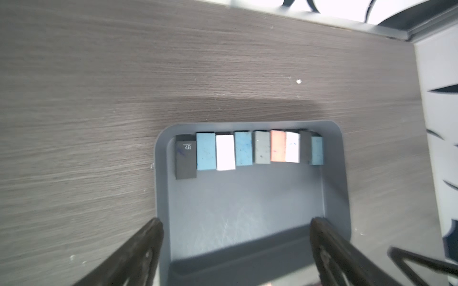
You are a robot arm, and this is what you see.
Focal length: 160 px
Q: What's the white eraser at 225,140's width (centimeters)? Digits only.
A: 2.5
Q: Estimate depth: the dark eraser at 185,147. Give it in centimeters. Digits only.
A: 20.1
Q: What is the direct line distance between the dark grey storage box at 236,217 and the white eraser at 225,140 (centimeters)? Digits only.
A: 10.2
